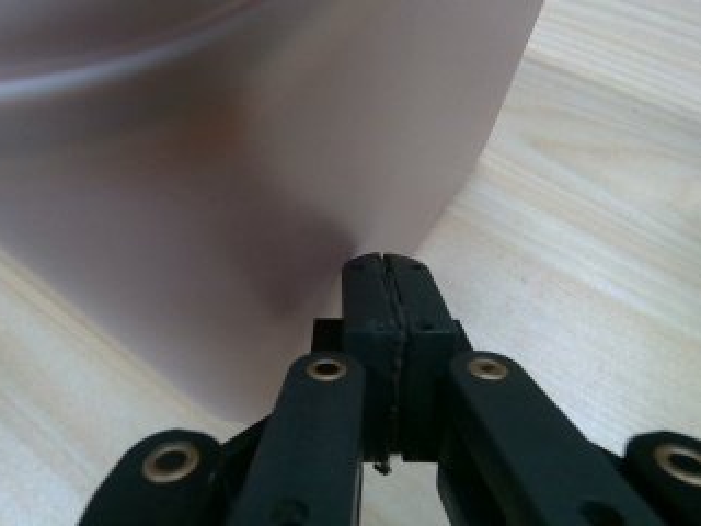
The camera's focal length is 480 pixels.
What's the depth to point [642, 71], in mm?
229
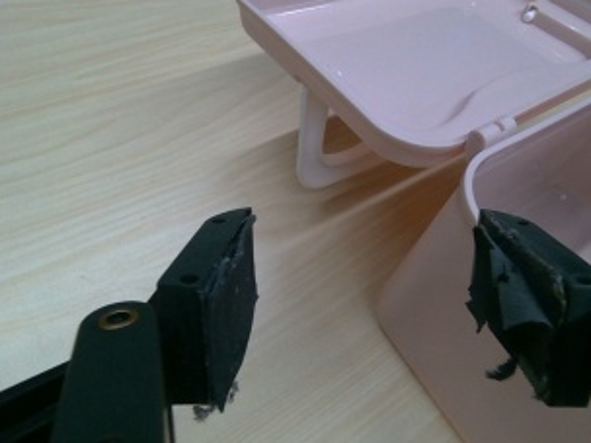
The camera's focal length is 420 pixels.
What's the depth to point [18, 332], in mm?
222
